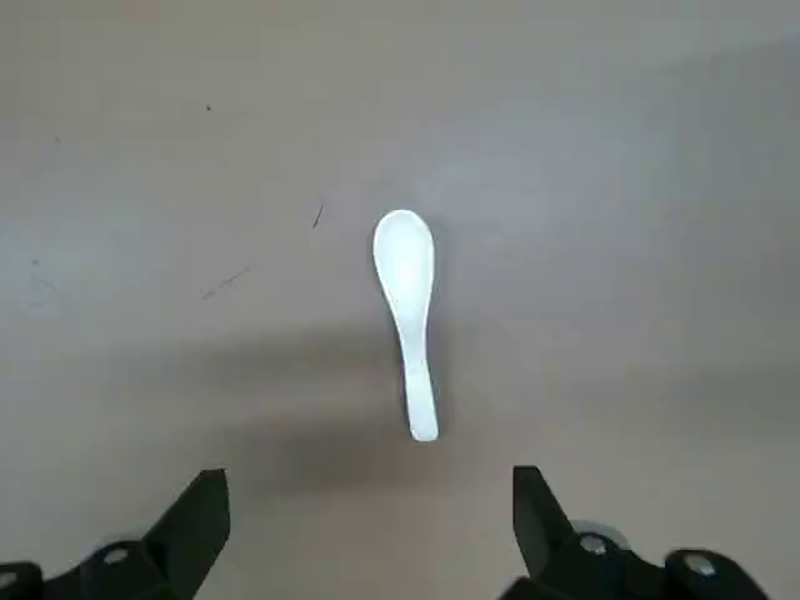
Q1. Robot, how far up or down in your own frame do you need to shift to line up with the white spoon at column 404, row 240?
A1. Looks like 75 mm up.

Q2. Lateral shift needed to align the end effector with the white spoon at column 404, row 240?
A2. It comes to 10 mm right.

Q3. Forward gap along the gripper's pointing direction between gripper tips and the white spoon at column 404, row 240?
A3. I'd say 147 mm.

